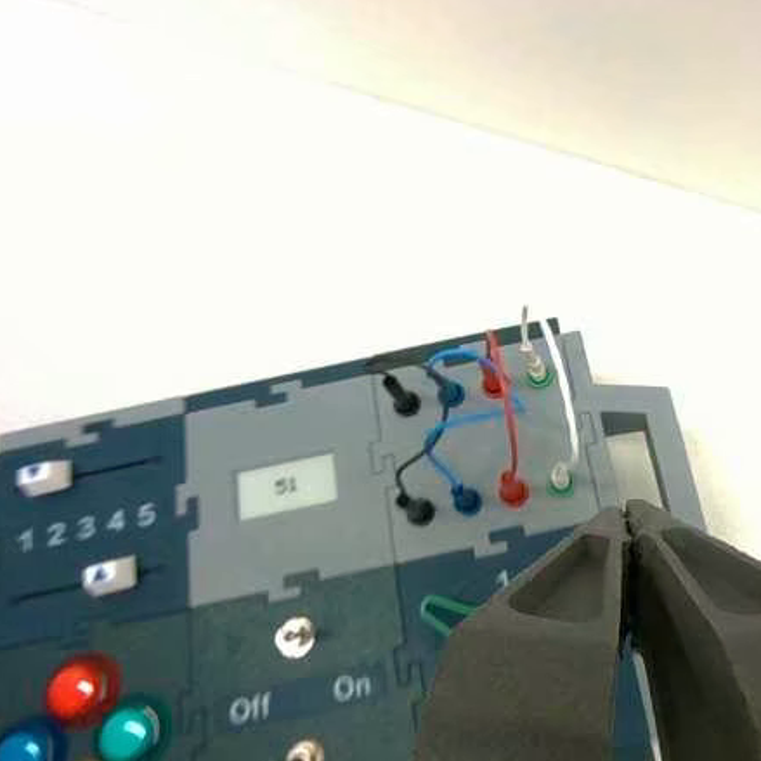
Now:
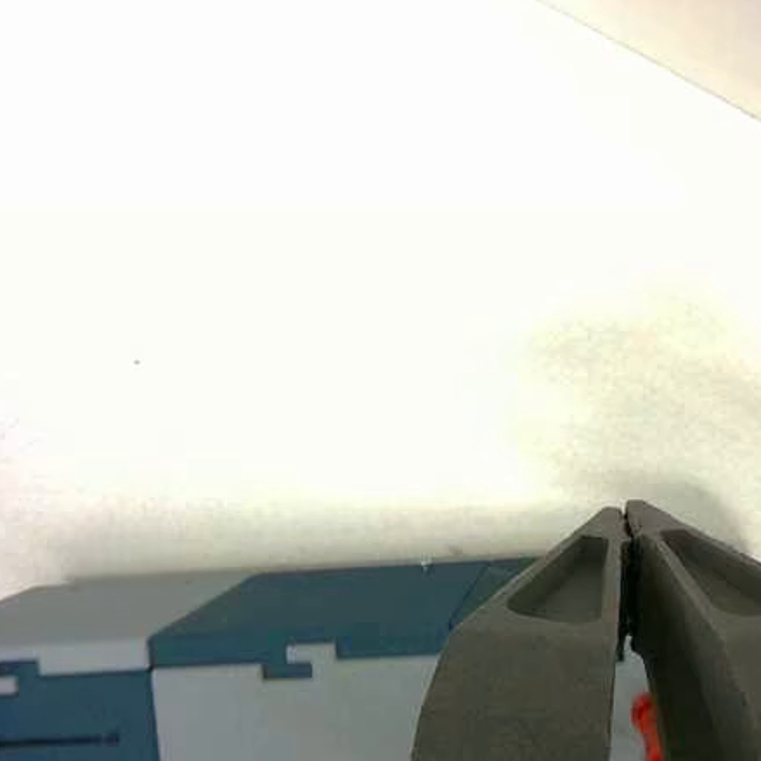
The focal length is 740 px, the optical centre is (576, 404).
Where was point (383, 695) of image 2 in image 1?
[334, 407]
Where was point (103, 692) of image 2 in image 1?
[152, 434]
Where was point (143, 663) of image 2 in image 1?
[180, 410]
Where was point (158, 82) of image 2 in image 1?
[204, 179]
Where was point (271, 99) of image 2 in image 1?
[271, 179]
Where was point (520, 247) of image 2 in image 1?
[421, 232]
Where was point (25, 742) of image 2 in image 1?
[99, 471]
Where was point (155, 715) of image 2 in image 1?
[185, 442]
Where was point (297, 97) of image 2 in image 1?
[287, 176]
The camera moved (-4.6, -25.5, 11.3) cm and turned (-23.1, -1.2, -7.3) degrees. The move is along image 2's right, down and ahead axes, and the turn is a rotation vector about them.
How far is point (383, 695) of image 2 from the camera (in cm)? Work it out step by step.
Match in image 1: (334, 407)
Lens distortion: small
Without the rotation = (334, 407) rotated by (23.1, 1.2, 7.3) degrees = (351, 60)
Parallax in y = 60 - 695 = -635 px
Pixels from centre = 60 - 404 = -344 px
Depth = (focal length × move down - pixels from centre × move ahead) / parallax = (740 × (-25.5) - (-344) × 11.3) / (-635) = (-18870 - (-3887.2)) / (-635) = -14982.8 / (-635) = 23.6 cm
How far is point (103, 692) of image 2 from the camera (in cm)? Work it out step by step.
Match in image 1: (152, 434)
Lens distortion: small
Without the rotation = (152, 434) rotated by (23.1, 1.2, 7.3) degrees = (158, 66)
Parallax in y = 66 - 692 = -626 px
Pixels from centre = 66 - 404 = -338 px
Depth = (focal length × move down - pixels from centre × move ahead) / parallax = (740 × (-25.5) - (-338) × 11.3) / (-626) = (-18870 - (-3819.4)) / (-626) = -15050.6 / (-626) = 24.0 cm
